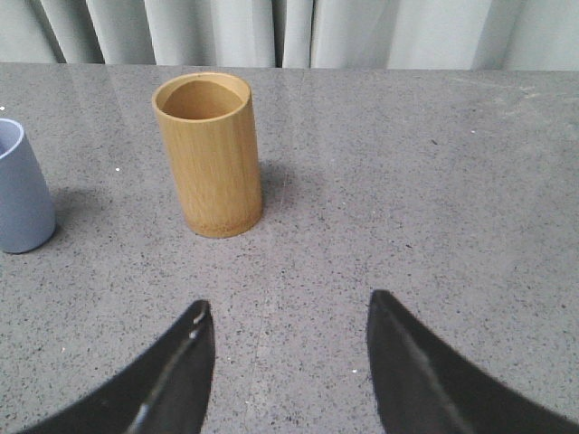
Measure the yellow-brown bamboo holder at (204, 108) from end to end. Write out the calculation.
Physical size ≈ 14.6 cm
Edges: (199, 73), (217, 237)
Apparent size = √((217 - 199)² + (237 - 73)²) = 165 px
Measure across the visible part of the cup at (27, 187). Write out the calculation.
Physical size ≈ 10.3 cm
Edges: (27, 139), (27, 250)
Apparent size = 250 - 139 = 111 px
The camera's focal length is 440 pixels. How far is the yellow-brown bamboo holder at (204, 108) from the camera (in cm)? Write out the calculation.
Distance from the camera = focal length × physical size / apparent size = 440 × 14.6 / 165 = 38.9 cm
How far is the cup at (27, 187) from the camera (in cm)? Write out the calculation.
Distance from the camera = focal length × physical size / apparent size = 440 × 10.3 / 111 = 40.8 cm
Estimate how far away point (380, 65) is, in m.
0.701
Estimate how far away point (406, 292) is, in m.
0.366
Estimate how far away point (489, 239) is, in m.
0.408
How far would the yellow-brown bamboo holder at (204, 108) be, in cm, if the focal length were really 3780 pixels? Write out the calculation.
Distance from the camera = focal length × physical size / apparent size = 3780 × 14.6 / 165 = 334.5 cm
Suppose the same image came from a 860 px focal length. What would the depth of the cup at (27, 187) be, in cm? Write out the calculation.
Distance from the camera = focal length × physical size / apparent size = 860 × 10.3 / 111 = 79.8 cm
